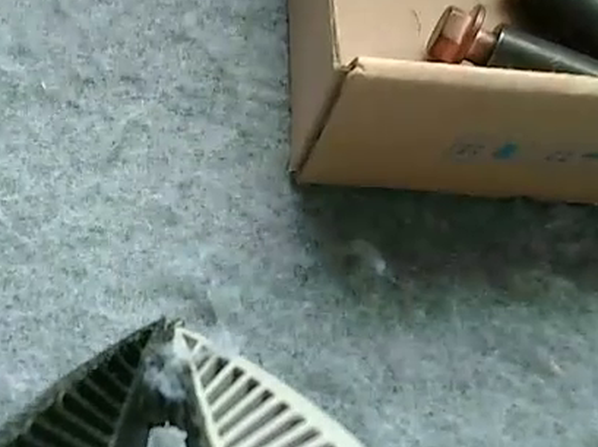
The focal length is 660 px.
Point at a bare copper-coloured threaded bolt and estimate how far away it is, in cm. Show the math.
Position in the image: (458, 40)
Opposite edges: (434, 32), (496, 35)
Size in pixels = sqrt((496 - 434)^2 + (35 - 32)^2) = 62 px
True size ≈ 1.7 cm
Distance = focal length * true size / size in pixels = 660 * 1.7 / 62 = 18.1 cm
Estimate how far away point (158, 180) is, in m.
0.18
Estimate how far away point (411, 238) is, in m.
0.18
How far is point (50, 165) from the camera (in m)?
0.18
